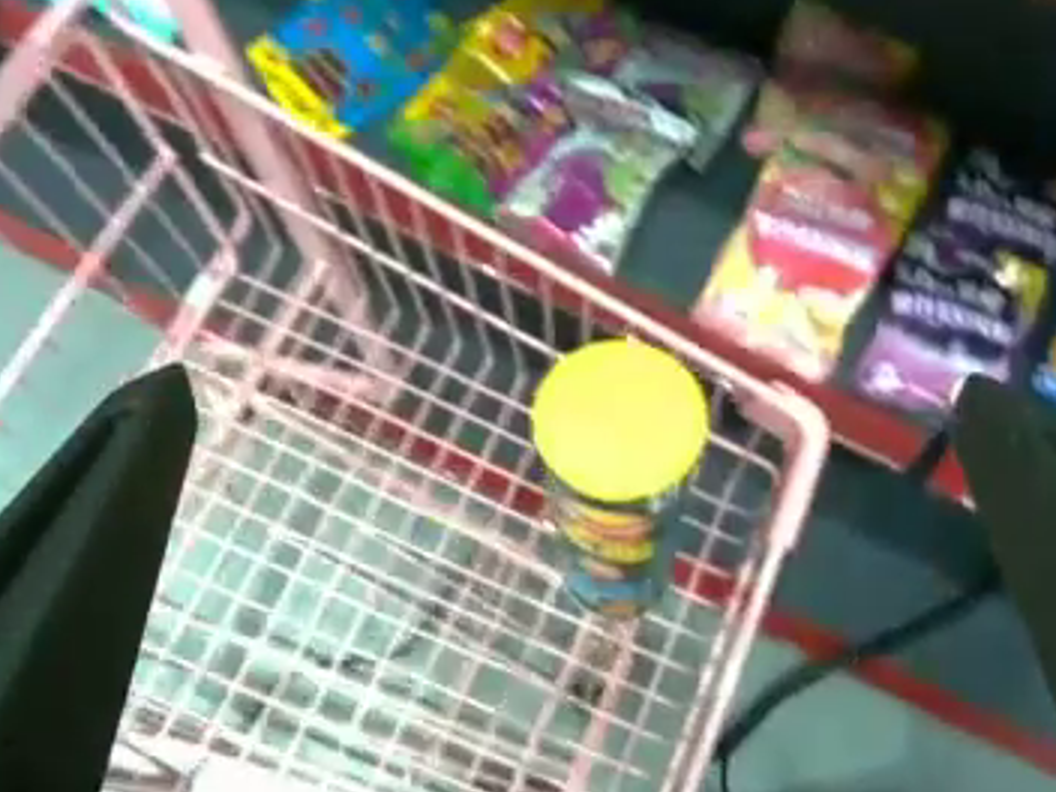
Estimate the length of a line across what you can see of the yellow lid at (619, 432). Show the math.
Actual span ≈ 6.9 cm
Edges: (619, 340), (619, 502)
Span in the image = 502 − 340 = 162 px
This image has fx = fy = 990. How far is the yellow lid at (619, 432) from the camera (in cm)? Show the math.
Depth = focal length × actual span / span in the image = 990 × 6.9 / 162 = 42.2 cm
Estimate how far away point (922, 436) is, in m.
0.733
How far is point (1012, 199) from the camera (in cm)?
78.0
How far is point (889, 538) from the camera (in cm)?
113.2
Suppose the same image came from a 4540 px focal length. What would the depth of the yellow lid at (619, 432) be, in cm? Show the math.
Depth = focal length × actual span / span in the image = 4540 × 6.9 / 162 = 193.4 cm
